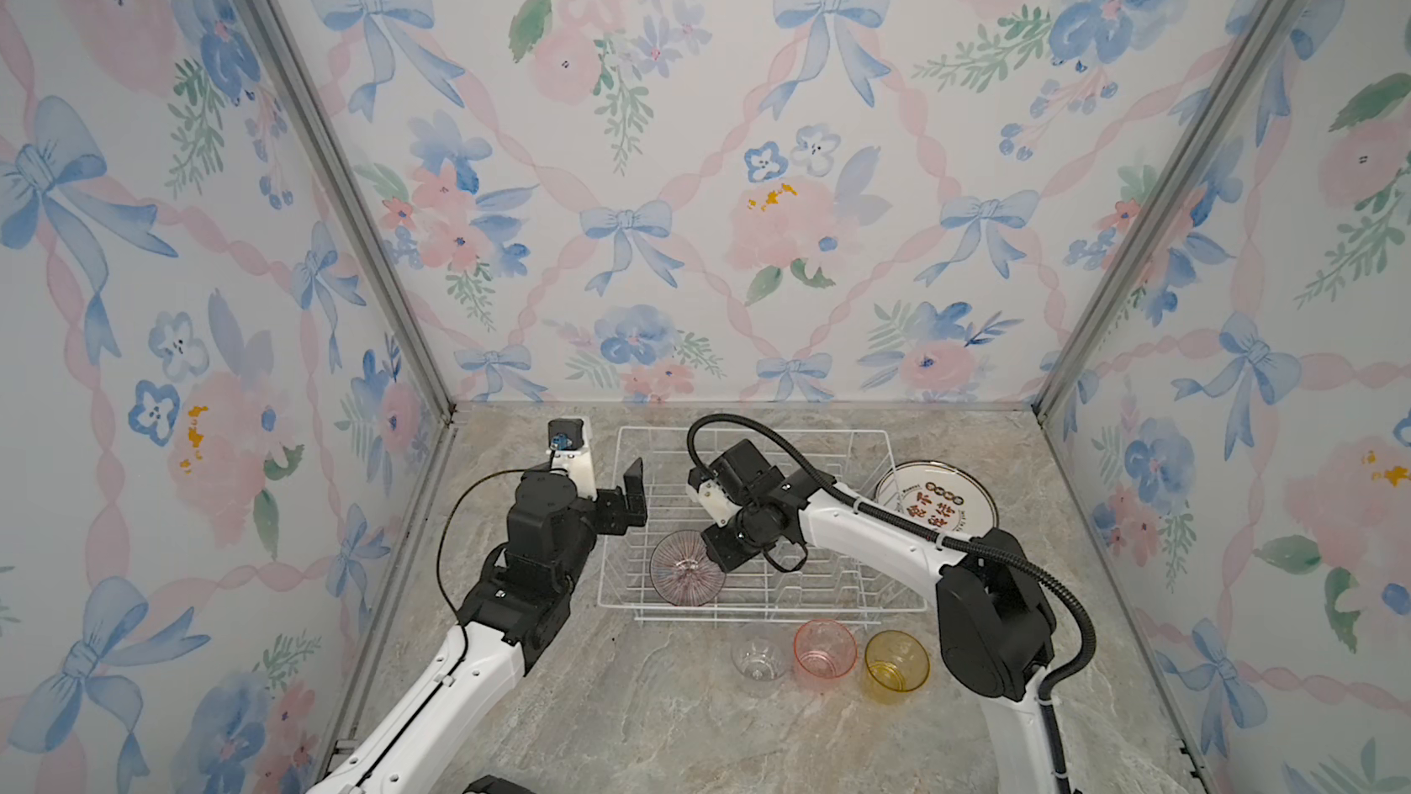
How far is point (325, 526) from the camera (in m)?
0.91
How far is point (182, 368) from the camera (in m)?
0.63
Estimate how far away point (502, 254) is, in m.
1.01
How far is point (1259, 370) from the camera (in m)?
0.78
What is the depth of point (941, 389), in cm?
125.1
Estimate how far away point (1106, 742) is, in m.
0.84
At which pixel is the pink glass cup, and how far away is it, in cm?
(823, 657), 90.6 cm
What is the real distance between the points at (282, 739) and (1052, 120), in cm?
130.9
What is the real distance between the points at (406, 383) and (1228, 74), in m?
1.30
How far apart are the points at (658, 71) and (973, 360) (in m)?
0.74
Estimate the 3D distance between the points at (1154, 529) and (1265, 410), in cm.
25.6
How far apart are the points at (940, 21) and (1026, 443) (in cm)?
71.2
